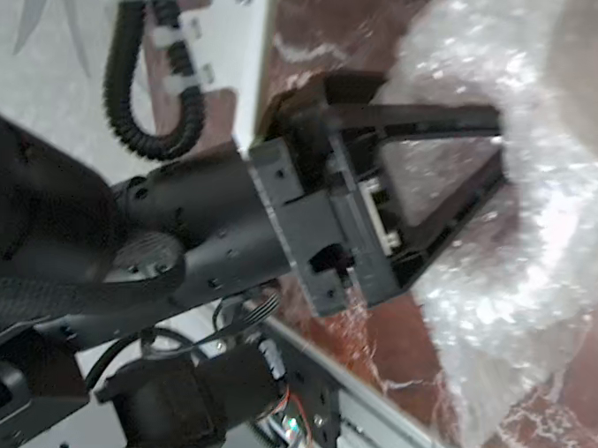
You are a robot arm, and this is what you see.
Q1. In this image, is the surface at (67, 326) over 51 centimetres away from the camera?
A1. Nope

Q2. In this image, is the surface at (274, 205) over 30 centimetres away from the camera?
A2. Nope

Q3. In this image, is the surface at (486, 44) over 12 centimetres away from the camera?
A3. Yep

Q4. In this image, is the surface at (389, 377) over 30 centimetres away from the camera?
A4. Yep

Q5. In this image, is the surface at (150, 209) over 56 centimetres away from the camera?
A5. Nope

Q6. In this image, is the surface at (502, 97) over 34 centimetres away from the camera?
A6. Nope

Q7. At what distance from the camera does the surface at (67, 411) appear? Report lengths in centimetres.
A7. 26.8 centimetres.

